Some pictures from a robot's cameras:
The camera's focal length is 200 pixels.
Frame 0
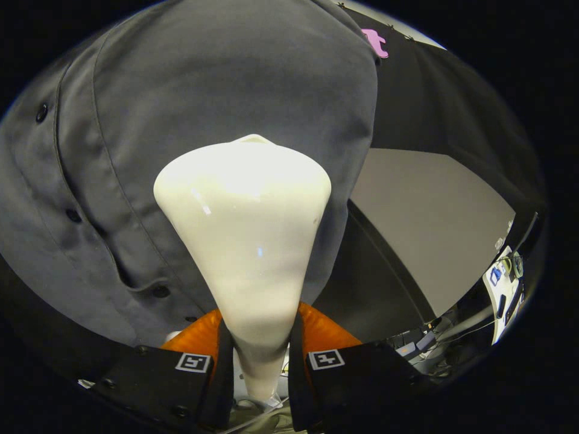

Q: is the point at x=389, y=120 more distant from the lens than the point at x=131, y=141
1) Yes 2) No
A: 1
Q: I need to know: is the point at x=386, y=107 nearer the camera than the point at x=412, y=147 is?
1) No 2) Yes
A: 2
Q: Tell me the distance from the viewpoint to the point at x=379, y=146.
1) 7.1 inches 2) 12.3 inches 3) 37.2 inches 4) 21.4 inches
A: 3
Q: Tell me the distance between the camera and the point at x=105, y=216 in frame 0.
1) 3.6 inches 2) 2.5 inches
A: 1
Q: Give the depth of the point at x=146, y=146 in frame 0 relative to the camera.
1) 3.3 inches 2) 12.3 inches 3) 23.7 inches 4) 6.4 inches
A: 1
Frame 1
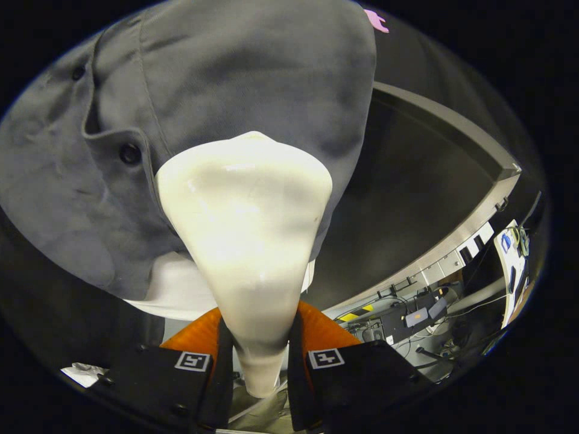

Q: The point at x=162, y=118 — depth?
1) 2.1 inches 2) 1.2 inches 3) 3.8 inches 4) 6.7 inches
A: 3
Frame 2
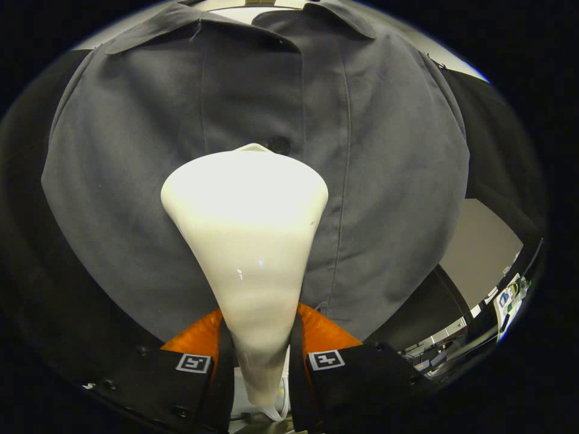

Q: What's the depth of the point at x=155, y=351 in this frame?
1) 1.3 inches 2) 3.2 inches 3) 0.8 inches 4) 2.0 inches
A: 4
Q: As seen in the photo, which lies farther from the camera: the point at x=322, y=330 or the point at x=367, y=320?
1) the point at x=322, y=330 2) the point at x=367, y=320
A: 2
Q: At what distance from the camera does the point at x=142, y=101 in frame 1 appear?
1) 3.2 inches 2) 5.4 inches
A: 1
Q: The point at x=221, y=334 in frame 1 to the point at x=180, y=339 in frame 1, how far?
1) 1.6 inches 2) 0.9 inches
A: 2
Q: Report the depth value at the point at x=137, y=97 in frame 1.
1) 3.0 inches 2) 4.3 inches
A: 1
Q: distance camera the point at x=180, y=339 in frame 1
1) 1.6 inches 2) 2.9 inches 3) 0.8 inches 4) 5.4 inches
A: 2
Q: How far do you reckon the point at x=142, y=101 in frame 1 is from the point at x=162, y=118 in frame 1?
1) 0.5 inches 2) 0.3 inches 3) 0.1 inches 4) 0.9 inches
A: 4
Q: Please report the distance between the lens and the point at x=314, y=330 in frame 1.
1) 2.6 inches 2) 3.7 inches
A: 2
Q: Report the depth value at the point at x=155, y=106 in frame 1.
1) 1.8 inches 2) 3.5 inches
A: 2
